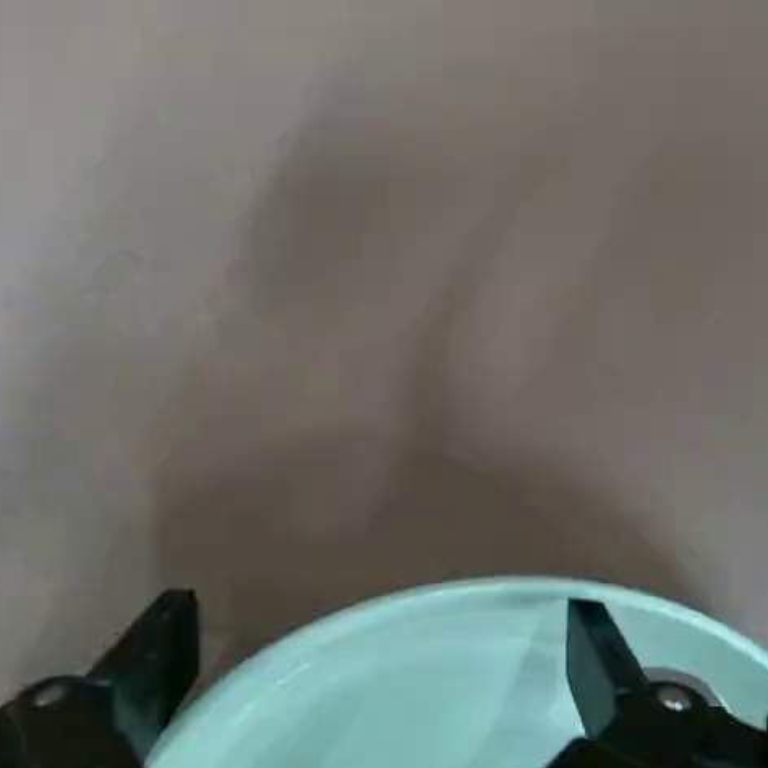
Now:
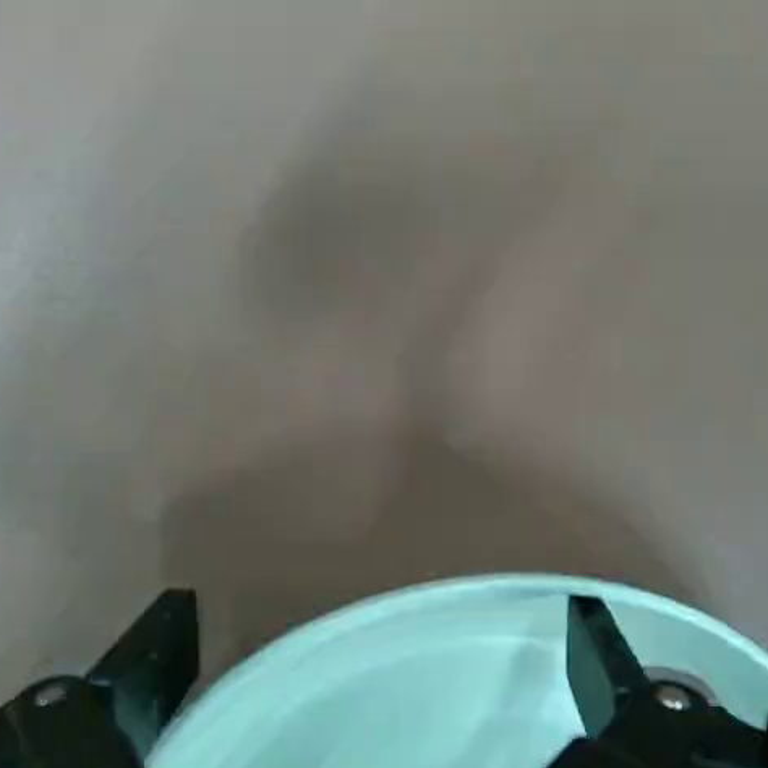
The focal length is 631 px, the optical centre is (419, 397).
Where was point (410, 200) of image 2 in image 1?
[538, 171]
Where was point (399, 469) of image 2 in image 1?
[530, 442]
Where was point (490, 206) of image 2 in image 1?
[616, 174]
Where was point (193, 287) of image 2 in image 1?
[326, 268]
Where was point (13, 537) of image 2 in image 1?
[157, 524]
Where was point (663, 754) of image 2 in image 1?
on the gripper
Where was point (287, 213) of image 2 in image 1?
[417, 189]
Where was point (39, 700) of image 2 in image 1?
on the gripper
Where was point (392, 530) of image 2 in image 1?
[524, 504]
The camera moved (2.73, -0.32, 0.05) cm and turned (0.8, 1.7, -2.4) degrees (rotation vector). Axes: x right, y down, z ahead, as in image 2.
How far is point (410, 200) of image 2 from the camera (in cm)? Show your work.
Match in image 1: (538, 171)
Lens distortion: small
Without the rotation = (538, 171) rotated by (-0.8, -1.7, 2.4) degrees = (527, 187)
Shift in x = 527 - 410 = 117 px
Pixels from centre = 527 - 419 = 108 px
Depth = (focal length * move right - pixels from centre * move ahead) / shift = (631 * 2.73 - 108 * 0.05) / 117 = (1722.63 - 5.4) / 117 = 1717.23 / 117 = 14.7 cm
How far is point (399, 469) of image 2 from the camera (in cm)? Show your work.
Match in image 1: (530, 442)
Lens distortion: small
Without the rotation = (530, 442) rotated by (-0.8, -1.7, 2.4) degrees = (509, 455)
Shift in x = 509 - 399 = 110 px
Pixels from centre = 509 - 419 = 90 px
Depth = (focal length * move right - pixels from centre * move ahead) / shift = (631 * 2.73 - 90 * 0.05) / 110 = (1722.63 - 4.5) / 110 = 1718.13 / 110 = 15.6 cm
